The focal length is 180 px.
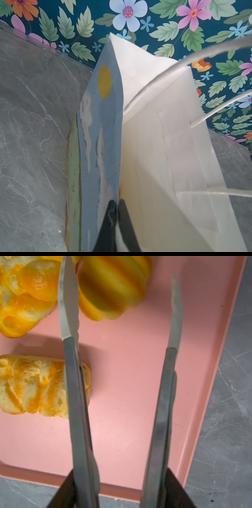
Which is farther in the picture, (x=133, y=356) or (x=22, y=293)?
(x=133, y=356)

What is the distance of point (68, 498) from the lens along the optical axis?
2.90 inches

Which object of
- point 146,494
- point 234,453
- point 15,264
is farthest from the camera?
point 234,453

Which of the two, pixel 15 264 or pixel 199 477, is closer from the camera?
pixel 15 264

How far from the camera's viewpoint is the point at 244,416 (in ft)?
0.782

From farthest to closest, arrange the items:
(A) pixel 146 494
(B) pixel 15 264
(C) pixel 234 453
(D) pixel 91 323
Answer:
(C) pixel 234 453 > (D) pixel 91 323 > (B) pixel 15 264 > (A) pixel 146 494

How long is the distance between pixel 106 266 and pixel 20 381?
13.1 centimetres

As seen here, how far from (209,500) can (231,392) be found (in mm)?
149

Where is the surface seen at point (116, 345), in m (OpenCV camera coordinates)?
(-0.011, -0.041, 0.213)

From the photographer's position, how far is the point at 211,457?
250mm

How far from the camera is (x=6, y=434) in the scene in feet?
0.773

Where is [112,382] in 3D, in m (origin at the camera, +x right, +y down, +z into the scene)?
(-0.016, -0.001, 0.222)

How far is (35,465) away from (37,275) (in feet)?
0.726

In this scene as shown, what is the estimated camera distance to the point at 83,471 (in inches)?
3.11

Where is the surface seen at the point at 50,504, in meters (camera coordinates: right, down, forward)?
(-0.029, 0.043, 0.069)

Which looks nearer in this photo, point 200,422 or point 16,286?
point 16,286

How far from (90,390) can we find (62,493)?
0.505 feet

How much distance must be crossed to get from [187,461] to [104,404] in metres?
0.126

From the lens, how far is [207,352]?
21.6 cm

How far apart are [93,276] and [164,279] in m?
0.082

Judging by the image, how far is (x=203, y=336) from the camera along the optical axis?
21.2cm

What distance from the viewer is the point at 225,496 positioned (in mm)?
264

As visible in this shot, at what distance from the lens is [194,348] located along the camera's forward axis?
0.705 ft
